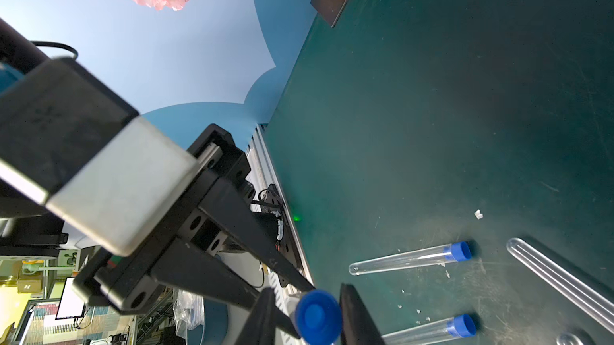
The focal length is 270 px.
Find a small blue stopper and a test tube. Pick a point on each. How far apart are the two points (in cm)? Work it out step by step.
Small blue stopper: pixel (318, 311), depth ≈ 8.6 cm
Test tube: pixel (448, 253), depth ≈ 26.1 cm
Difference across the image ≈ 14.5 cm
Depth difference = 26.1 − 8.6 = 17.5 cm
Total distance = √(difference across the image² + depth difference²) = √(14.5² + 17.5²) = 22.7 cm
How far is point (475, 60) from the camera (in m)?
0.276
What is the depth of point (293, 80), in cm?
61.8
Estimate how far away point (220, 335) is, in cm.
66.0
